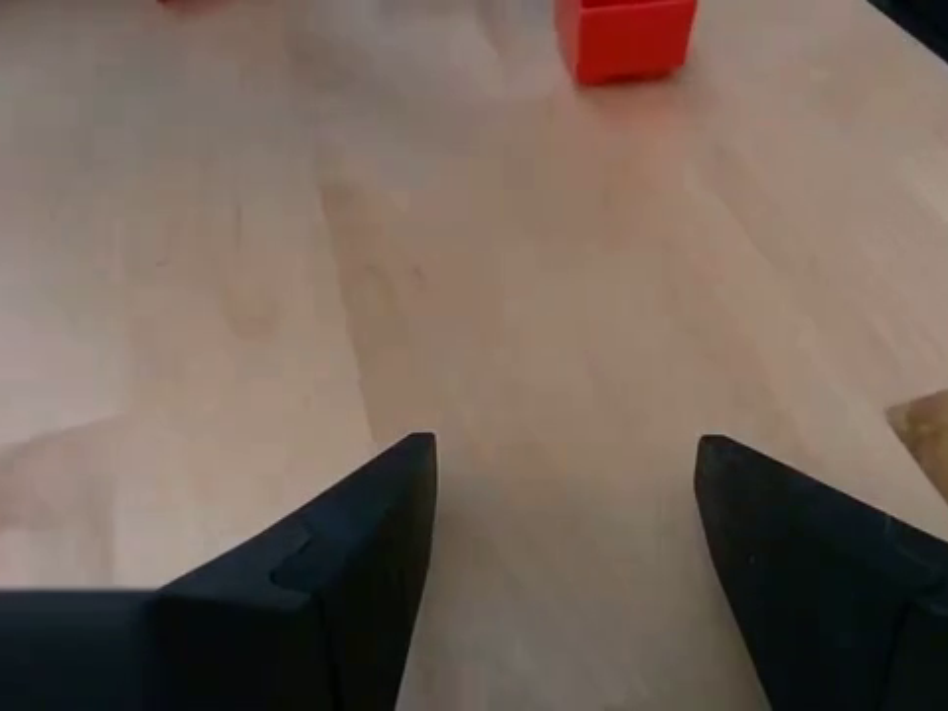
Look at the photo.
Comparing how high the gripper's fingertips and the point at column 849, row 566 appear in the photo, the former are higher.
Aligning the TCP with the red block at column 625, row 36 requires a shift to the right.
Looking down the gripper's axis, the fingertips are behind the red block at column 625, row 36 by 9.4 cm.
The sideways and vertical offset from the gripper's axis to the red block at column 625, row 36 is 2.1 cm right and 7.9 cm up.
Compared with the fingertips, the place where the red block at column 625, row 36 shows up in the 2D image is higher.
